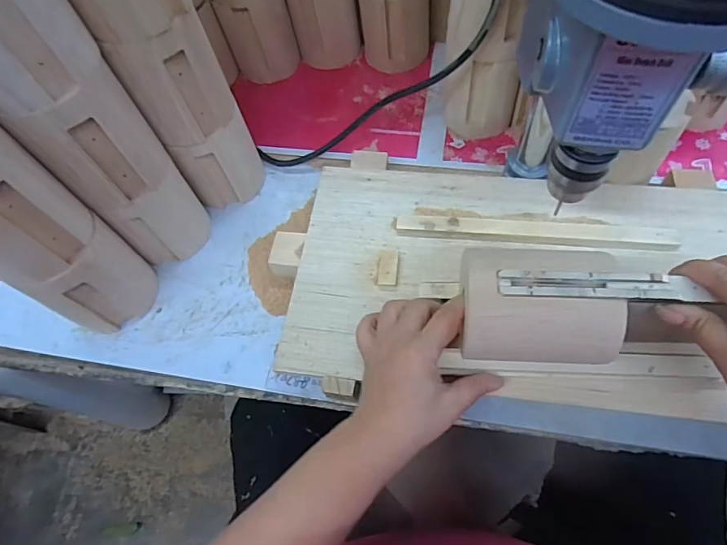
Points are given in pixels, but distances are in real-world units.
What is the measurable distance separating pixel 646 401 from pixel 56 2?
0.47 metres

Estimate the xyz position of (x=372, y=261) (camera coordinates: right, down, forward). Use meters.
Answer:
(0.009, -0.010, 0.409)

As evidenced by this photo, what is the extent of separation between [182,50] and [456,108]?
0.893ft

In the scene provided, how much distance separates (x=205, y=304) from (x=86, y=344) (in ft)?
0.37

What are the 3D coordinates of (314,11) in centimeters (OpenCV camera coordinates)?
(-5.3, -29.2, 51.4)

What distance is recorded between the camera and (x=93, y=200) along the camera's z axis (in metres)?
0.37

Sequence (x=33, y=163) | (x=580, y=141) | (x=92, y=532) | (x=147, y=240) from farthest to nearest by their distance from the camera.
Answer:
1. (x=92, y=532)
2. (x=147, y=240)
3. (x=33, y=163)
4. (x=580, y=141)

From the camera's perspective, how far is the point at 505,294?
0.29m

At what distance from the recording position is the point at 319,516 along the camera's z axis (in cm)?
27.8

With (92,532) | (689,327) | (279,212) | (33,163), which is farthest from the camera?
(92,532)

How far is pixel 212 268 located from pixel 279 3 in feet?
1.03

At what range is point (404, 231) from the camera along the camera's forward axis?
416mm

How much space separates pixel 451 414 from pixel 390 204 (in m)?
0.21

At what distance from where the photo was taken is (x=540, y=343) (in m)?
0.30

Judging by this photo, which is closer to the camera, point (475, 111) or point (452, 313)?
point (452, 313)

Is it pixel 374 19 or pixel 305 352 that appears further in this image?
pixel 374 19

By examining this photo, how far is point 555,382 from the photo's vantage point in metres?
0.34

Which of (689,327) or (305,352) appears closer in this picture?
(689,327)

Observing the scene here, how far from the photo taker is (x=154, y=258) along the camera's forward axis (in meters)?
0.46

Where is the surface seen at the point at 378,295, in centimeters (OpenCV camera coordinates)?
(1.4, 1.9, 39.3)

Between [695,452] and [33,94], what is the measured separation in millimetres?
522

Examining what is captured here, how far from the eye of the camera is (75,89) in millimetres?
302

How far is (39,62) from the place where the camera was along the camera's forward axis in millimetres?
283
